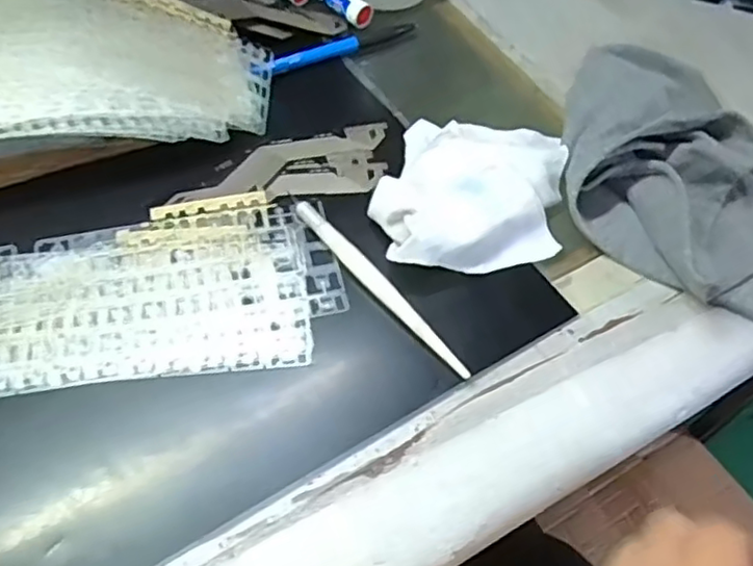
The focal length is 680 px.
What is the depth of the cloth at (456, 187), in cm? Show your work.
Edges: (370, 199), (561, 199)
True size ≈ 10.6 cm
Size in the image = 561 - 370 = 191 px
Depth = focal length · true size / size in the image = 680 · 10.6 / 191 = 37.7 cm
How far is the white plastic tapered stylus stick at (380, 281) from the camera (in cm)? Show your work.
Edges: (297, 201), (468, 379)
True size ≈ 12.7 cm
Size in the image = √((468 - 297)² + (379 - 201)²) = 247 px
Depth = focal length · true size / size in the image = 680 · 12.7 / 247 = 35.0 cm
